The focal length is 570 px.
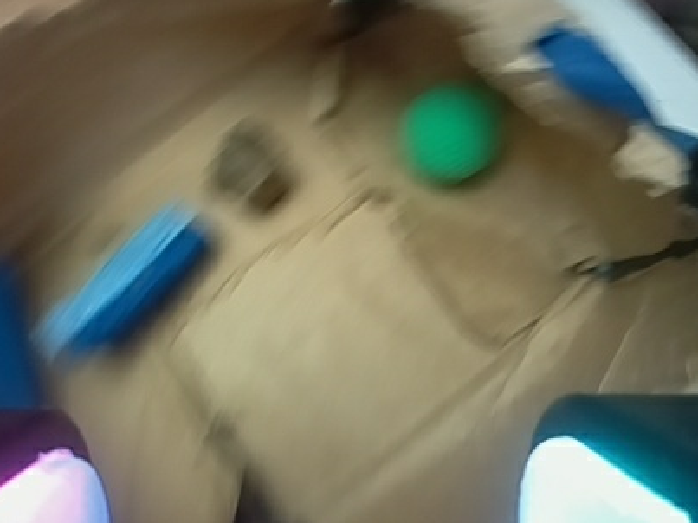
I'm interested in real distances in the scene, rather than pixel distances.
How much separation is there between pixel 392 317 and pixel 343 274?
1.05 inches

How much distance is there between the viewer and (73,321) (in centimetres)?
19.4

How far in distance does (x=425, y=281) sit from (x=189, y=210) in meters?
0.105

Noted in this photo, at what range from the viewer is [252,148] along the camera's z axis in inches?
8.68

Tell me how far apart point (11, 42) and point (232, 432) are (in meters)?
0.160

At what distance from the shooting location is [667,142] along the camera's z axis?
134mm

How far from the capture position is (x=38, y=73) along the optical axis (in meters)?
0.196

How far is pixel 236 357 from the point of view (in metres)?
0.229

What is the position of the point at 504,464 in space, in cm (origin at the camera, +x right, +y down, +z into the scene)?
(5.9, 7.7, 22.1)

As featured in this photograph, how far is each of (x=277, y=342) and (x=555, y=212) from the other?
127mm

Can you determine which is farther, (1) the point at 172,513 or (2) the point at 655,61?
(2) the point at 655,61

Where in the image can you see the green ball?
(447,134)

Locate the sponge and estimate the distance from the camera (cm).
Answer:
(123, 284), 20.4 cm

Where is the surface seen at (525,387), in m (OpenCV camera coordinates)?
(0.069, 0.049, 0.228)

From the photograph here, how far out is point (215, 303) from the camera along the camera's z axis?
9.23 inches

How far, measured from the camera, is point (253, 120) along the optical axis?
0.255m

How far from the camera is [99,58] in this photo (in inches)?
8.42
